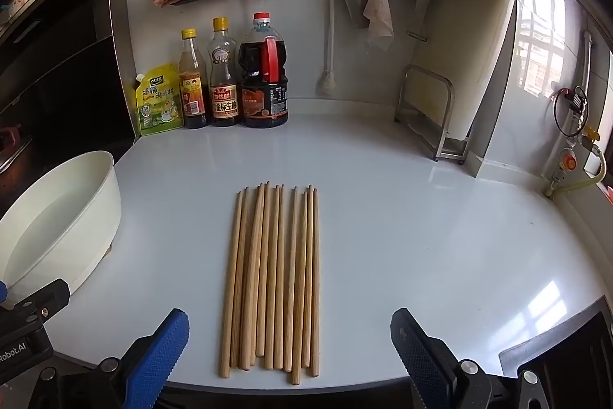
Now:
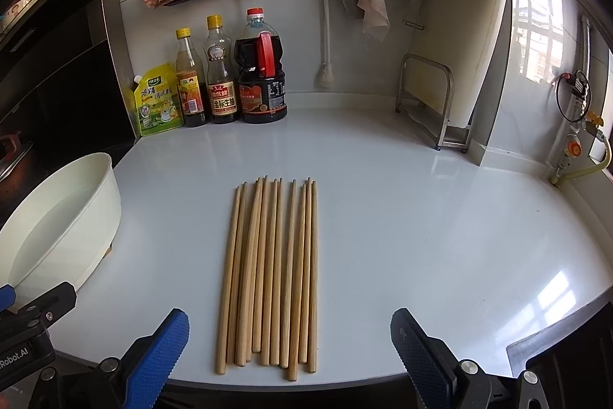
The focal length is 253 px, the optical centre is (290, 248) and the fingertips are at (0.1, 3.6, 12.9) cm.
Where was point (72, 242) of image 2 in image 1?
[72, 241]
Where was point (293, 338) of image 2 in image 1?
[296, 343]
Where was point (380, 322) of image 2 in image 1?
[380, 327]
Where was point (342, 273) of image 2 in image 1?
[343, 280]
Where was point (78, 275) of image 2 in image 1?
[77, 275]
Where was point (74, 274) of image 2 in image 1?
[73, 273]
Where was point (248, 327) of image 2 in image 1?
[251, 332]
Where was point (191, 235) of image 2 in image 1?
[193, 238]
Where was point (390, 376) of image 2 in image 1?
[391, 379]
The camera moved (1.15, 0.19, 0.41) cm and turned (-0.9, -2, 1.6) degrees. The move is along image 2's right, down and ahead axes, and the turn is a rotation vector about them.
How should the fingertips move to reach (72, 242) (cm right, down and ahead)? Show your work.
In image 1: (72, 241)
Lens distortion: too large to triangulate
Depth ≈ 19.2 cm
Right of the camera ≈ -22.8 cm
Down from the camera ≈ -0.5 cm
Offset = (right, down, depth) − fingertips = (-22.8, -0.5, 19.2) − (0.1, 3.6, 12.9) = (-22.9, -4.1, 6.3) cm
Between the fingers? no
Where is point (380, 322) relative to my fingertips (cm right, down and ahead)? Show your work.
In image 1: (380, 327)
Lens distortion: small
Corrected for the turn = (380, 327) rotated by (0.9, 2, -1.6) degrees = (392, 321)
Parallax in x = 392 − 380 = 12 px
Pixels from centre = 392 − 290 = 102 px
Depth = (focal length × move right − pixels from centre × move ahead) / parallax = (253 × 1.15 − 102 × 0.41) / 12 = (290.95 − 41.82) / 12 = 249.13 / 12 = 20.8 cm
Right of the camera ≈ 8.1 cm
Down from the camera ≈ 6.6 cm
Offset = (right, down, depth) − fingertips = (8.1, 6.6, 20.8) − (0.1, 3.6, 12.9) = (8.0, 3.0, 7.9) cm
Between the fingers? no
